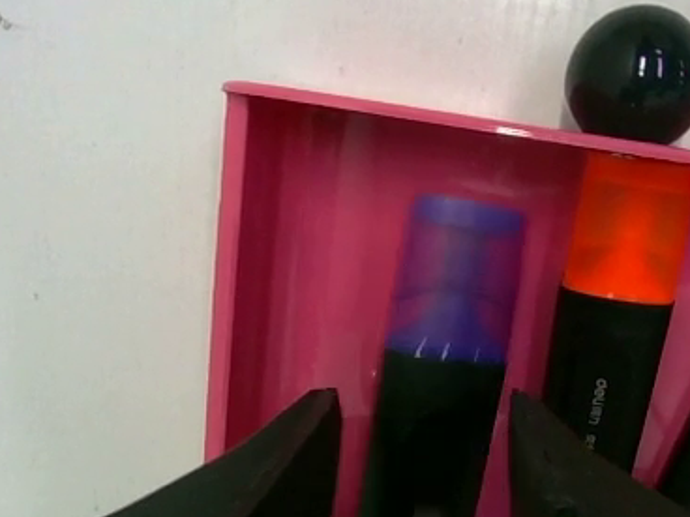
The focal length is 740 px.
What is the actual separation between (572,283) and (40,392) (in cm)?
16.8

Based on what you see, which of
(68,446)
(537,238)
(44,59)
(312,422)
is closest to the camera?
(312,422)

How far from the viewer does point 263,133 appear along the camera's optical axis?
174mm

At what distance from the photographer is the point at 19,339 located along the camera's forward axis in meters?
0.237

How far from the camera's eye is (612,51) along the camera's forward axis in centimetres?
14.7

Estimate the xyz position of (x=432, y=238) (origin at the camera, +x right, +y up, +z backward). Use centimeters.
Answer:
(1.7, 0.4, -14.1)

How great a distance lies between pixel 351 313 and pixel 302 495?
3.37 inches

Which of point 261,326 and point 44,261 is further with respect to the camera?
point 44,261

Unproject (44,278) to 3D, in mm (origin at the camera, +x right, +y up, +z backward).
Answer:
(-87, -6, -230)

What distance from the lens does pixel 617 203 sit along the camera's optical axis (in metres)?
0.159

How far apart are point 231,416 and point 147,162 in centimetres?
7.7

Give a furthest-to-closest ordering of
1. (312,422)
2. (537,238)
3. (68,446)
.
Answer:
1. (68,446)
2. (537,238)
3. (312,422)

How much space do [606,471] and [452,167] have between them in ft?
0.353

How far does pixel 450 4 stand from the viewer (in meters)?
0.183

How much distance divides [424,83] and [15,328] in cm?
14.4

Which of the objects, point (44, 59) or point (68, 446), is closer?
point (44, 59)

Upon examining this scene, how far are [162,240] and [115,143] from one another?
0.029 meters

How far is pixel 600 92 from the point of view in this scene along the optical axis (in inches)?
5.84

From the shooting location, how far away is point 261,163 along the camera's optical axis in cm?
17.6

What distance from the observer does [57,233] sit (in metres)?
0.226

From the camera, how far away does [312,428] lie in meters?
0.126

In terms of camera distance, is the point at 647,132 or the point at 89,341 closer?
the point at 647,132

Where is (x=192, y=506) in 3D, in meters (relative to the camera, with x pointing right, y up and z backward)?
(-0.018, -0.030, -0.089)
